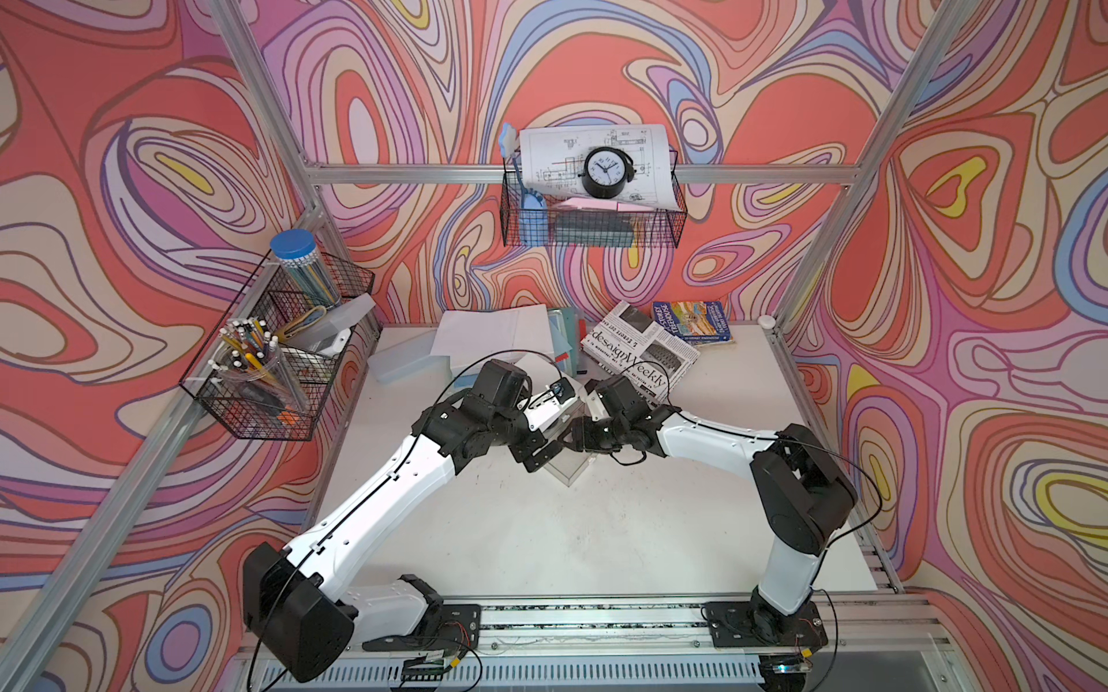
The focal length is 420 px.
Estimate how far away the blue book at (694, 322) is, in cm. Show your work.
Opposite edges: (661, 323), (727, 321)
Real span ≈ 18.2 cm
Apparent span = √((727 - 661)² + (323 - 321)²) = 66 px
Distance from the camera = focal length × real span / apparent span = 420 × 18.2 / 66 = 115.8 cm
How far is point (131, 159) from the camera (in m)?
0.555
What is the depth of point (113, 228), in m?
0.534
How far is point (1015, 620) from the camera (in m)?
0.624
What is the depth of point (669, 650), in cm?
73.5
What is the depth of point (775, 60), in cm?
78.2
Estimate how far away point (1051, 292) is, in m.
0.571
